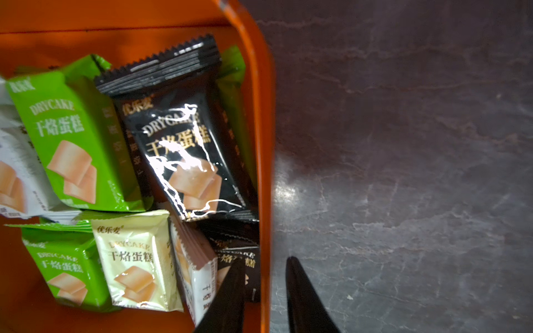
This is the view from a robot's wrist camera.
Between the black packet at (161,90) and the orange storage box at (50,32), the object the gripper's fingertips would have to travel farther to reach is the orange storage box.
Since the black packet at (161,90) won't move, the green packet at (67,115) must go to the right in the image to meet it.
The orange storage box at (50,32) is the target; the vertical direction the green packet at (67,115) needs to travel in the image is up.
